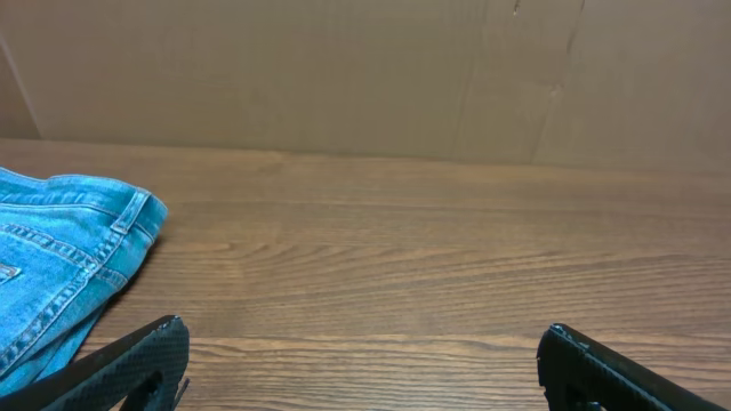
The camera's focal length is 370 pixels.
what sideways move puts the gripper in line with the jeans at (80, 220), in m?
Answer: 0.238 m left
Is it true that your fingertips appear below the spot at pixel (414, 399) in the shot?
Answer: nope
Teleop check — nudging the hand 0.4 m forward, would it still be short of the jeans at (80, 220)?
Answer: nope
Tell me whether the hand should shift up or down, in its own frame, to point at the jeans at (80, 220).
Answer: down
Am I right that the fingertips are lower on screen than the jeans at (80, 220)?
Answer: yep
